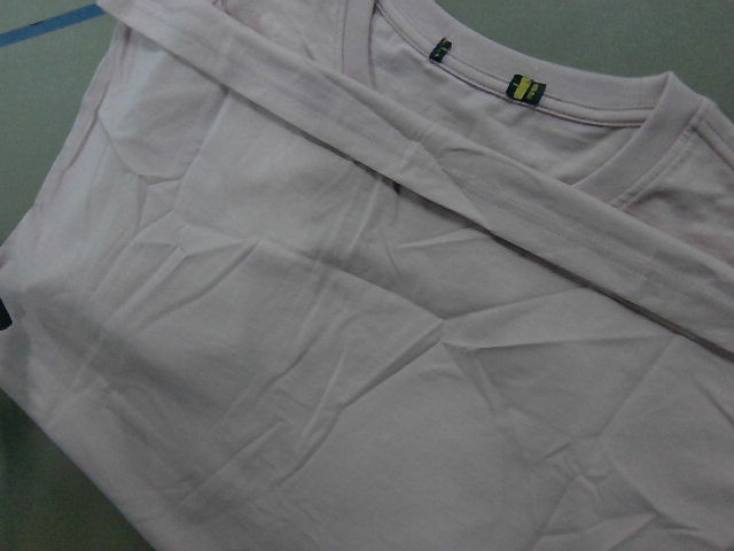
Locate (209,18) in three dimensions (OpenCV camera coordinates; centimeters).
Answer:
(-9.8, -15.6, 32.5)

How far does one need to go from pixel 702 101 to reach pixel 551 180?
7.3 cm

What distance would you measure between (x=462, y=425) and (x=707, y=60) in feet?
0.671

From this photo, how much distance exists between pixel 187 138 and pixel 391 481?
9.20 inches

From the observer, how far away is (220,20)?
0.322 metres

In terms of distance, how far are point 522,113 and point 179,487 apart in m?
0.285

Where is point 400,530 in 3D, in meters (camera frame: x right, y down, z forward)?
(0.017, 0.132, 0.273)

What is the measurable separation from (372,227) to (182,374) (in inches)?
5.75

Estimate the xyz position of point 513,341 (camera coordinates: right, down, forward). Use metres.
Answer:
(0.071, 0.033, 0.260)

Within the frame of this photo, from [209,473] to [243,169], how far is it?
17.9cm

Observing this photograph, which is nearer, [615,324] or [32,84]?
[615,324]

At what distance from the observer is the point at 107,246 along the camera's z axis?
0.344 m

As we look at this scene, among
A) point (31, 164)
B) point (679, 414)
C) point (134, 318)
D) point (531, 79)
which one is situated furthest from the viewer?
point (31, 164)

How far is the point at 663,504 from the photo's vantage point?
0.235m

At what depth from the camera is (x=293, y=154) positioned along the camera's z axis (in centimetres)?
30.2

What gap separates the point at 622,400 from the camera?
0.798ft

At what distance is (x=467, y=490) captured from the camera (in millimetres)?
263

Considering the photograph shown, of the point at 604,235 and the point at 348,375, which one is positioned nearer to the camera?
the point at 604,235

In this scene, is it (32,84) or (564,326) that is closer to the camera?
(564,326)

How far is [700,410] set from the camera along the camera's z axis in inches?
9.18

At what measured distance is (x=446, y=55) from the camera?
10.98 inches

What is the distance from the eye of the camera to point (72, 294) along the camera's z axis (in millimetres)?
351

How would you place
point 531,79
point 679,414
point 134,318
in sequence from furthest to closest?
point 134,318 → point 531,79 → point 679,414
